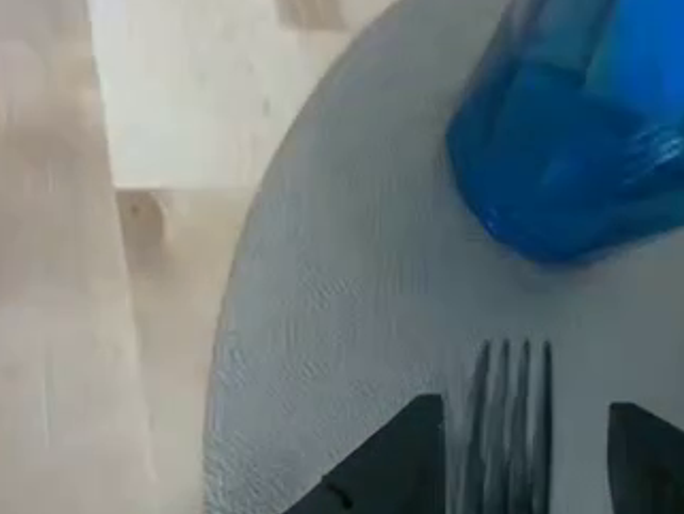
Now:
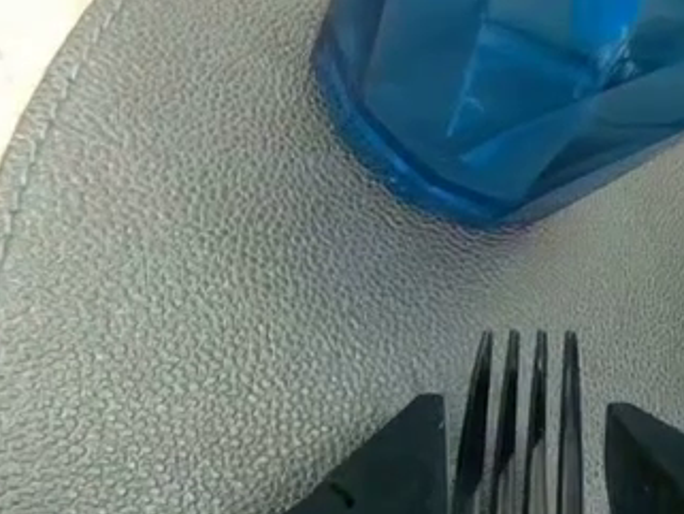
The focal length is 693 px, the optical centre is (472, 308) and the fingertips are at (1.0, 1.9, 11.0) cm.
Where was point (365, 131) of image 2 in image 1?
[477, 186]
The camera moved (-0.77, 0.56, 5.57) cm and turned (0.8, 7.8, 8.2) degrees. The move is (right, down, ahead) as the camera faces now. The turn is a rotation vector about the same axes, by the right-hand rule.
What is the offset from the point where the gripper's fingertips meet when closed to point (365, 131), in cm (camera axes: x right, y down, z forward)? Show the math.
Match in image 1: (477, 186)
Lens distortion: small
Without the rotation = (477, 186) rotated by (-0.8, -7.8, -8.2) degrees = (366, 202)
Parallax in y = 202 - 131 = 71 px
Pixels from centre = 202 - 308 = -106 px
Depth = (focal length * move down - pixels from centre * move ahead) / parallax = (693 * 0.56 - (-106) * 5.57) / 71 = (388.08 - (-590.42)) / 71 = 978.5 / 71 = 13.8 cm
Right of the camera = (x - centre x) * depth / focal length = (365 - 472) * 13.8 / 693 = -2.1 cm
Down from the camera = (y - centre y) * depth / focal length = (131 - 308) * 13.8 / 693 = -3.5 cm
From the fingertips = (right, down, depth) - fingertips = (-2.1, -3.5, 13.8) - (1.0, 1.9, 11.0) = (-3.1, -5.4, 2.8) cm
Between the fingers? no
